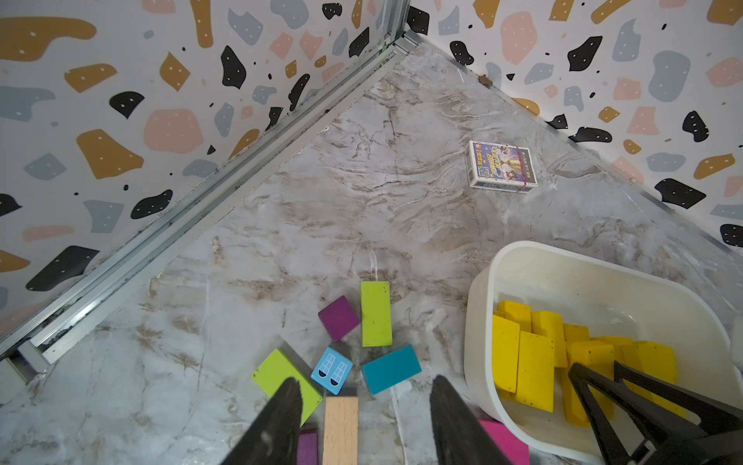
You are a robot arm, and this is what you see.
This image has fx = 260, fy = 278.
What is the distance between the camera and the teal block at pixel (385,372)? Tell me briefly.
Maybe 23.0 cm.
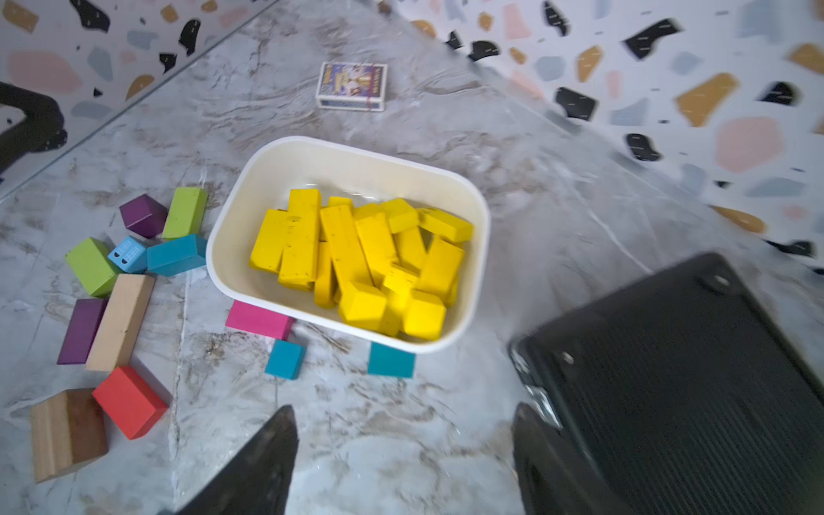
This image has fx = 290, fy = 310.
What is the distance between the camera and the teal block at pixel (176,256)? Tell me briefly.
Maybe 29.7 cm.
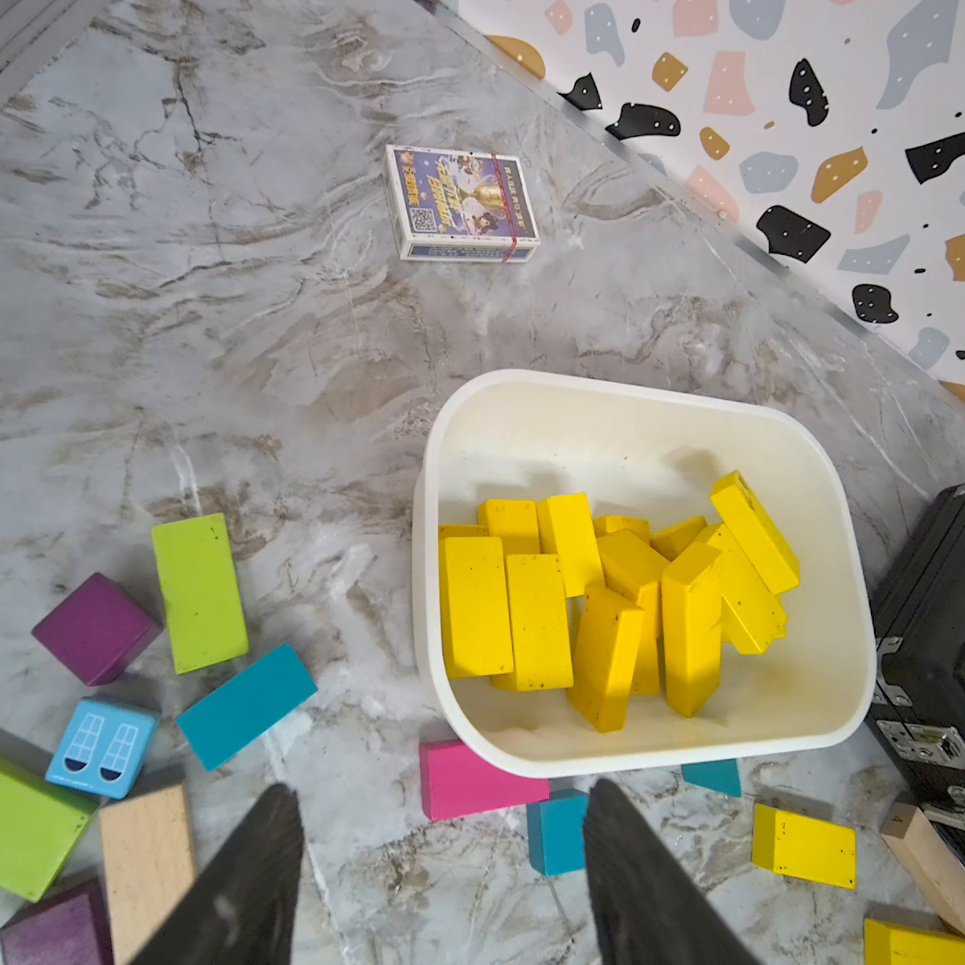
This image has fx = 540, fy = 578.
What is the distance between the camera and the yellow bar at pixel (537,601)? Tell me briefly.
Maybe 25.5 cm.
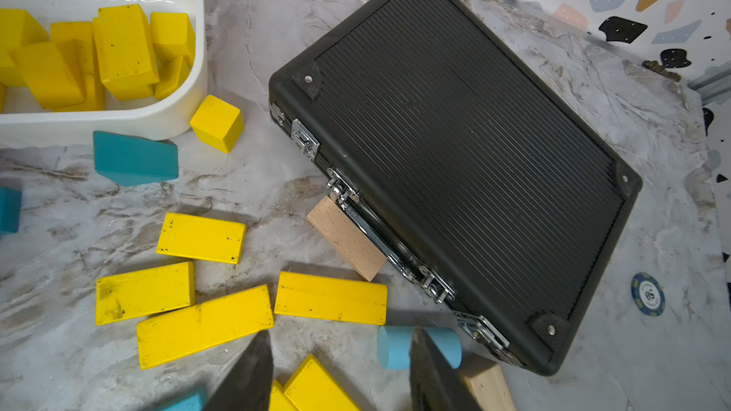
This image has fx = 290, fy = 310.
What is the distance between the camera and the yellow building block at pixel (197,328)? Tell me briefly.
Maybe 21.2 cm.
